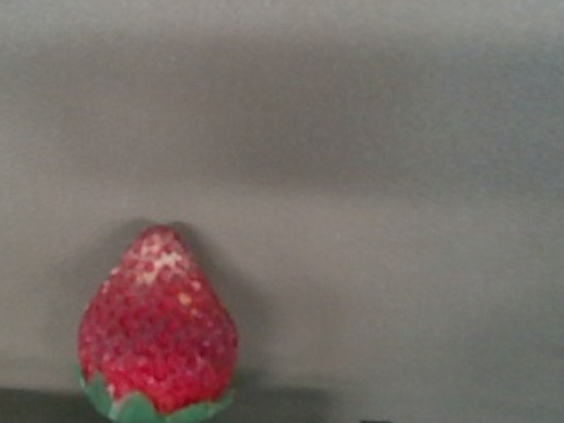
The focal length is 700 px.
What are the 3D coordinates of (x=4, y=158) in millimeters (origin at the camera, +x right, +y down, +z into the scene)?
(-56, -11, 136)

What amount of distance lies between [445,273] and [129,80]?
77 mm

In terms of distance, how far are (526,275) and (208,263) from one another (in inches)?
2.66

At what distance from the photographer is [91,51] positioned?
0.130m

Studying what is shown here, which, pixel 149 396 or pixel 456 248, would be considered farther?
pixel 456 248

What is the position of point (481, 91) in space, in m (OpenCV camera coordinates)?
(0.039, -0.024, 0.140)

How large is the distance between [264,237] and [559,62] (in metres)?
0.067

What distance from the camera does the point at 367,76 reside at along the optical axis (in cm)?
13.7

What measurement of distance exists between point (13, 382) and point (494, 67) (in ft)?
0.400

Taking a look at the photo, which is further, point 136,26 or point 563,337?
point 563,337

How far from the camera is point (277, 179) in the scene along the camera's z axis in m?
0.143

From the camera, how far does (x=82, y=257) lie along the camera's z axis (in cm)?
14.5

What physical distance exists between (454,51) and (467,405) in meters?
0.080

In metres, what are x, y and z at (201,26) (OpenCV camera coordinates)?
(-0.015, -0.035, 0.131)

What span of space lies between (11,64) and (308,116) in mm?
59

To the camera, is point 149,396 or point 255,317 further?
point 255,317

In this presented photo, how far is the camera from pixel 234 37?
0.434 ft

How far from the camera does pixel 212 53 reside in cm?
13.3

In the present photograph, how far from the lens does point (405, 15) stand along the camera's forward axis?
13.4cm

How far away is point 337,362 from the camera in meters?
0.159

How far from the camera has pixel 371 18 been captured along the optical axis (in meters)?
0.134
